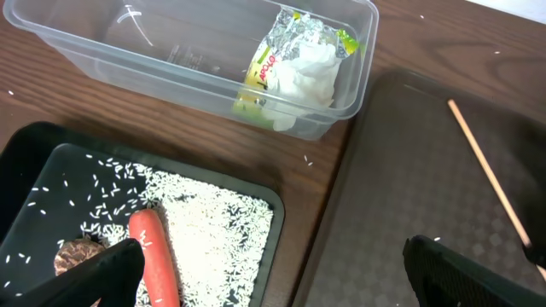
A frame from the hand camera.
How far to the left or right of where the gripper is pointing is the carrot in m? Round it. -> left 0.12 m
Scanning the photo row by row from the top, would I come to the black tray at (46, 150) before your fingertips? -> yes
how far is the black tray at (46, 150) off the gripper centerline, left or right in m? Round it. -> left 0.24 m
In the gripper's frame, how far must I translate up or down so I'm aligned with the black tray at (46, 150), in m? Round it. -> down 0.05 m
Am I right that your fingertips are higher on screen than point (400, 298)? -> yes
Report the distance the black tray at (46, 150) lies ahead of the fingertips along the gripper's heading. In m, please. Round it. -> 0.19 m
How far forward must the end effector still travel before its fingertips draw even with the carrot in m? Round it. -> 0.13 m
